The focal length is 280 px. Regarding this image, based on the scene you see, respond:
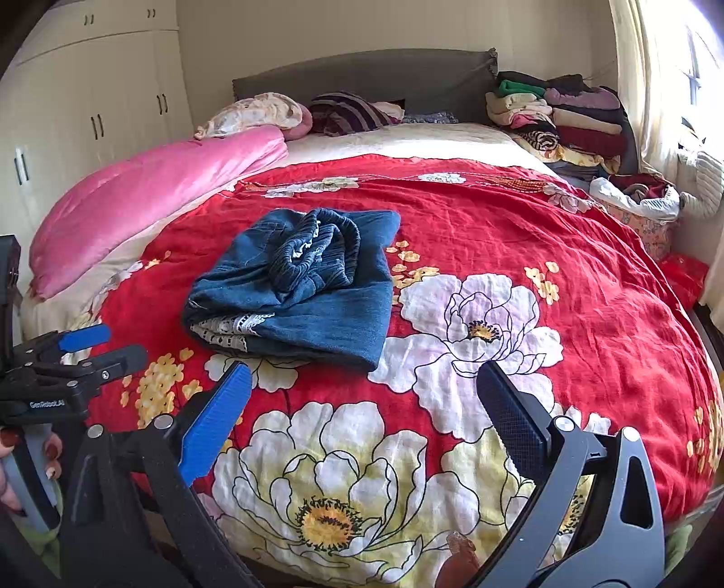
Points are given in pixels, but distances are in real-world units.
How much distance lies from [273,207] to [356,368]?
36.1cm

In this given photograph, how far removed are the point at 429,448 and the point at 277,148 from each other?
1108 mm

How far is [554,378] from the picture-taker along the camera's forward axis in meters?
0.17

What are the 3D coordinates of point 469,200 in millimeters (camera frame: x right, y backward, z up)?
(176, -417, 146)

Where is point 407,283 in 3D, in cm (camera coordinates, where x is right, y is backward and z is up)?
(4.4, -26.4, 0.6)

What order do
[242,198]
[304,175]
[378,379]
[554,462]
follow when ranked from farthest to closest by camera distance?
[304,175], [242,198], [378,379], [554,462]

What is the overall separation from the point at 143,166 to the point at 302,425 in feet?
3.07

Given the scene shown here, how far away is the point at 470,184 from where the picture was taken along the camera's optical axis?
493mm

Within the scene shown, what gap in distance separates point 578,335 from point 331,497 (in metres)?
0.24

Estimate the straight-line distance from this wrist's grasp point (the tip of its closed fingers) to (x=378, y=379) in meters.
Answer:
0.07

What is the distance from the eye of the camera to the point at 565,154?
1129 millimetres

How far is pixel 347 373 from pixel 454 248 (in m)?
0.20

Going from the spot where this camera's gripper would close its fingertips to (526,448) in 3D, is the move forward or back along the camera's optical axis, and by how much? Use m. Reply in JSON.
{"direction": "back", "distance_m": 0.064}

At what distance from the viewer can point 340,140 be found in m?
1.19

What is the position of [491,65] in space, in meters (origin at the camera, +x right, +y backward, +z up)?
(0.939, -1.360, 1.619)

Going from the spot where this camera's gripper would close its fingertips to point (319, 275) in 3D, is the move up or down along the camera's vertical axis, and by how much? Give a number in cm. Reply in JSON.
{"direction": "up", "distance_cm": 4.9}

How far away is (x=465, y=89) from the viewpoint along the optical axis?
4.989 ft

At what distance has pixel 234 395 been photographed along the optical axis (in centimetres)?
9.7

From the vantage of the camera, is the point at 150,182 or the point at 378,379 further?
the point at 150,182

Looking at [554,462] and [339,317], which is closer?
[554,462]

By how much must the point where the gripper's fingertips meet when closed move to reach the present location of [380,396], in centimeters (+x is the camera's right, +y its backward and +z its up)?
(1.2, -5.5, -3.8)

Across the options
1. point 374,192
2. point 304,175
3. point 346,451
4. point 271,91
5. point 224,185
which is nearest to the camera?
point 346,451

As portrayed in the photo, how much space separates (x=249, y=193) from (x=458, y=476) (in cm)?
64.7

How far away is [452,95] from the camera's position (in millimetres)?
1567

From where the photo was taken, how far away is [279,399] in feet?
0.62

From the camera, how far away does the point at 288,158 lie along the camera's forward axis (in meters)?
0.98

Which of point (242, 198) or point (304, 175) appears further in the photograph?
point (304, 175)
